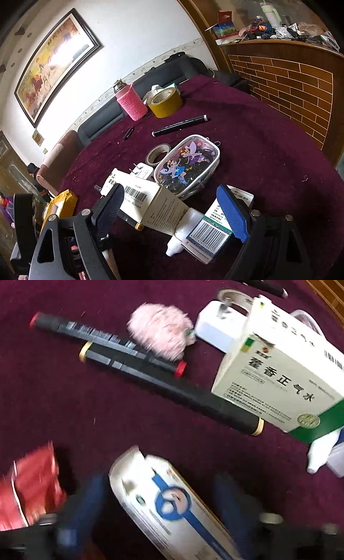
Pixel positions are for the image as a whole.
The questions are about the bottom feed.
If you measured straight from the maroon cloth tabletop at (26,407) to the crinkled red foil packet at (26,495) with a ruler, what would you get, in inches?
2.8 in
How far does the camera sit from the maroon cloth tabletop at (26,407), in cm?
13.7 cm
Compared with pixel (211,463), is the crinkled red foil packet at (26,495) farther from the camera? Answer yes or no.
no
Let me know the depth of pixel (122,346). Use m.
0.152 m
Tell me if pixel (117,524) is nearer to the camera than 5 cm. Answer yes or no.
no
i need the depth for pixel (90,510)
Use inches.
3.2 in
